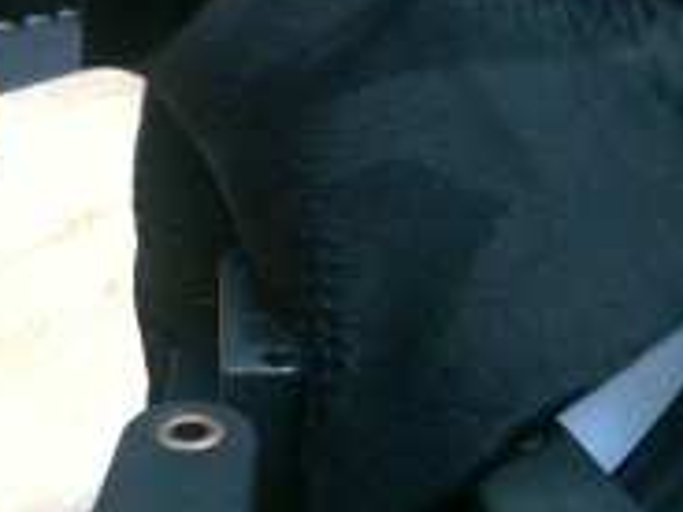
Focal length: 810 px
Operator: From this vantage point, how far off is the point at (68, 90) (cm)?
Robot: 62.9cm
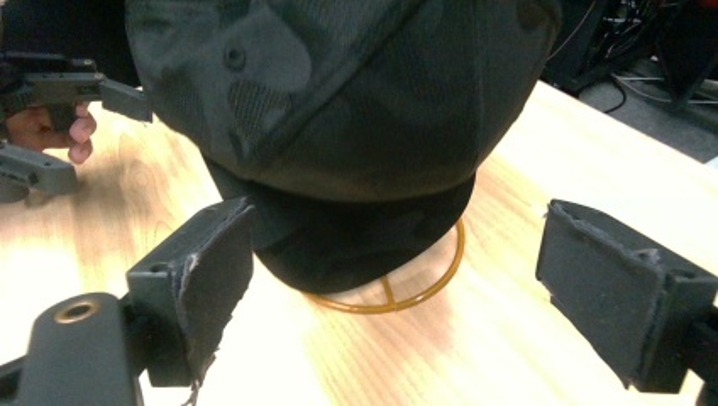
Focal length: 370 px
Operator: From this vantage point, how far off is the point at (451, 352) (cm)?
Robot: 23.7cm
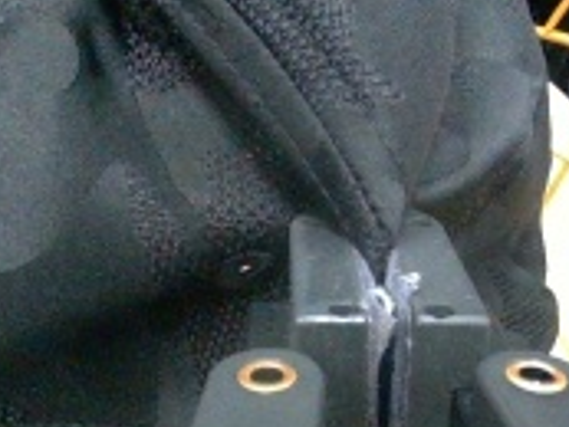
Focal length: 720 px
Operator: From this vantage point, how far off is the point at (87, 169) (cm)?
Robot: 11.5cm
